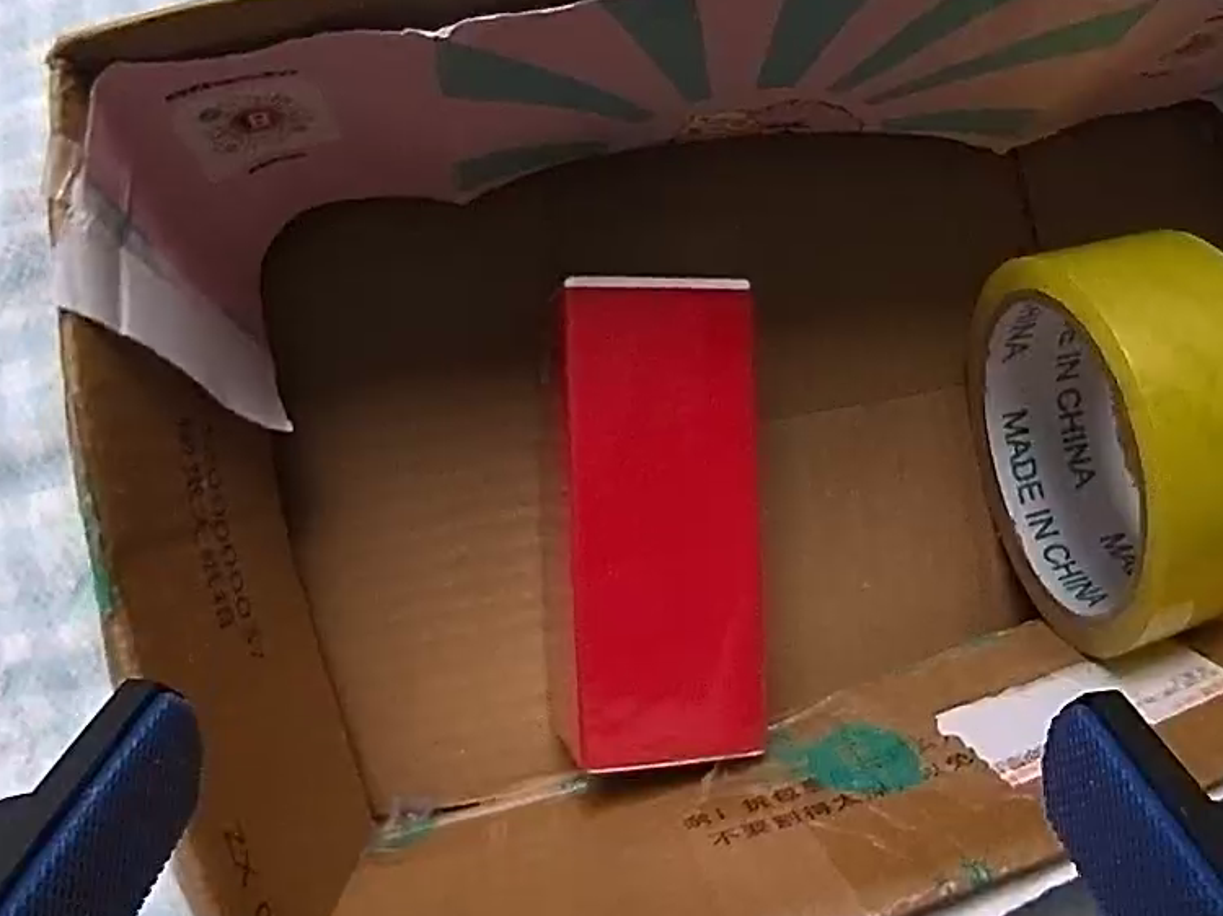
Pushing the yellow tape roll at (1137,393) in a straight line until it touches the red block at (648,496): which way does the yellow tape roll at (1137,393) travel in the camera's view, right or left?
left
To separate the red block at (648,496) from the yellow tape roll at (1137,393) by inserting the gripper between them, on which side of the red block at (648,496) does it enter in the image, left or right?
right
